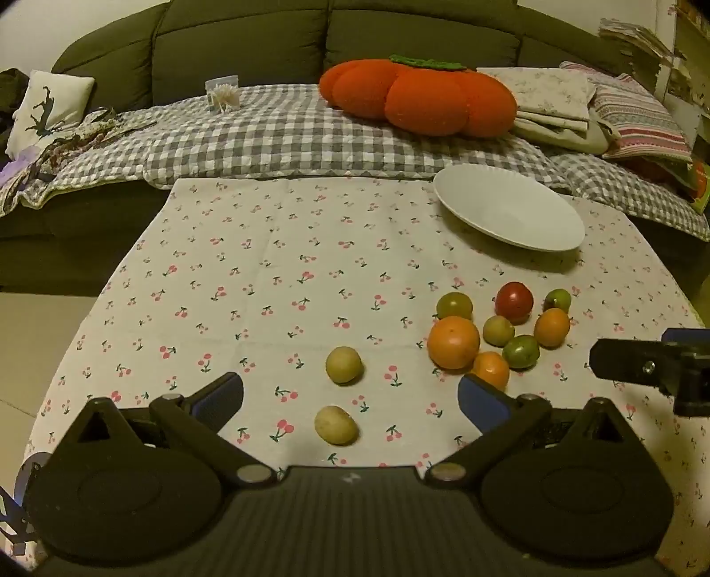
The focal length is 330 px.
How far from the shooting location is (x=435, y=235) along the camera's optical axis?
0.375 meters

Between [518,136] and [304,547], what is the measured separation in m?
0.795

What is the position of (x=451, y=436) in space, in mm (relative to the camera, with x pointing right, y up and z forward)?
(71, -97, 212)

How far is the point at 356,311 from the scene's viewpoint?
0.975ft

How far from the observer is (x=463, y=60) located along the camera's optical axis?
738 mm

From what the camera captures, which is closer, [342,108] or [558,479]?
[558,479]

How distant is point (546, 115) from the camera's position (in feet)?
1.819

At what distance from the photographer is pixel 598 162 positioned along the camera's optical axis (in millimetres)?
528

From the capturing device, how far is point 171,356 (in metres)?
0.254

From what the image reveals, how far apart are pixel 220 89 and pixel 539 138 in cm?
68.9

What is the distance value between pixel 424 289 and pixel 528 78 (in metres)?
0.716

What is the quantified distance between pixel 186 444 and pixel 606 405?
0.390 feet

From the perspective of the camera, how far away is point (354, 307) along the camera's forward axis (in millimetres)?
300

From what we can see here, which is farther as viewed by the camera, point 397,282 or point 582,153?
point 582,153

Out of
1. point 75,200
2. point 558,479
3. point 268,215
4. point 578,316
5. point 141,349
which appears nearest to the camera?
point 558,479

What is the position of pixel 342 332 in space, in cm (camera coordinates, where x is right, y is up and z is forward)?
(-0.7, -2.8, 28.0)

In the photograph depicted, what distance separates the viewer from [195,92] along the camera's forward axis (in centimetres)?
79.4

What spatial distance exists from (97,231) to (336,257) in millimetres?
539

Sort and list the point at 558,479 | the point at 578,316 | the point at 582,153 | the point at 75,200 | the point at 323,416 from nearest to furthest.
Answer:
1. the point at 558,479
2. the point at 323,416
3. the point at 578,316
4. the point at 75,200
5. the point at 582,153

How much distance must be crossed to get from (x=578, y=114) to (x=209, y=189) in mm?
748

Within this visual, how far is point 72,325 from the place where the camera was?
63.0cm

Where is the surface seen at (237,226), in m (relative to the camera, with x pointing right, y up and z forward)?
(-0.140, 0.089, 0.385)

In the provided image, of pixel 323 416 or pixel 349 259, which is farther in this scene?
pixel 349 259
